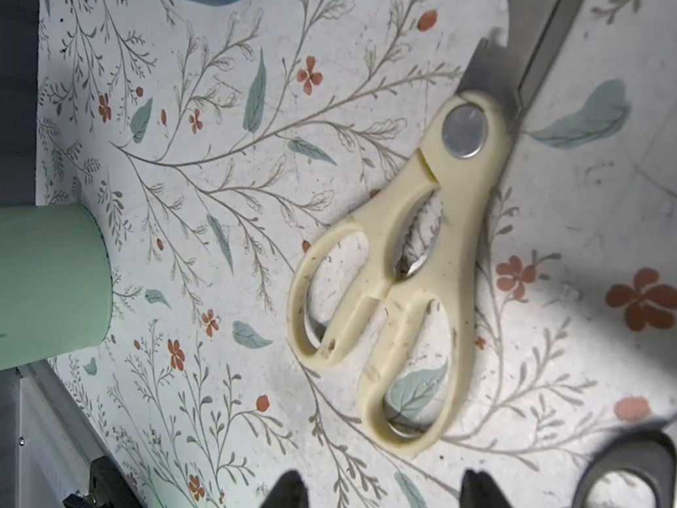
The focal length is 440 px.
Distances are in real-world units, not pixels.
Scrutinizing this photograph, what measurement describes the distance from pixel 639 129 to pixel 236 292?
7.51 inches

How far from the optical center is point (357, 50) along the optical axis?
0.550 ft

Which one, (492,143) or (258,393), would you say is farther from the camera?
(258,393)

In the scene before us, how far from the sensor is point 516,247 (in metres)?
0.13

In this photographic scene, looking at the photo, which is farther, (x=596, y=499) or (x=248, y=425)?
(x=248, y=425)

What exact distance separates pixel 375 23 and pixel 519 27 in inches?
2.24

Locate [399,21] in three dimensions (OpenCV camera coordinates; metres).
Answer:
(0.023, -0.078, 0.154)

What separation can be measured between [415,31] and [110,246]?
0.873ft

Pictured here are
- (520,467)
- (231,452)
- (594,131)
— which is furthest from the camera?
(231,452)

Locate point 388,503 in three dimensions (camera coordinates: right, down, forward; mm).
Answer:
(21, 95, 181)

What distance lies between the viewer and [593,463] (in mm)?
120

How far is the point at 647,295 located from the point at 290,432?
167mm

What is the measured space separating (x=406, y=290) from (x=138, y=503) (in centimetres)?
30.2

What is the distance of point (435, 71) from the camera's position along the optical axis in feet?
0.48

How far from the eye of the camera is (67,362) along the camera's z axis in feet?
1.35

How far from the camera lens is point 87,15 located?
31.7 centimetres

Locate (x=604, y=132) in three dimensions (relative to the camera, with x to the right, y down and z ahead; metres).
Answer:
(0.074, -0.032, 0.114)

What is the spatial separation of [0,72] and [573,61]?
475 mm

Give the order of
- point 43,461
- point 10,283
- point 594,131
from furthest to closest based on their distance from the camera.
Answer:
point 43,461, point 10,283, point 594,131

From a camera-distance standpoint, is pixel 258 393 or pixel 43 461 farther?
pixel 43 461

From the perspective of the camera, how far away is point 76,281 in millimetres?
319

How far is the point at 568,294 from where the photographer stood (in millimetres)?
125

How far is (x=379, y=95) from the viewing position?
0.16 m
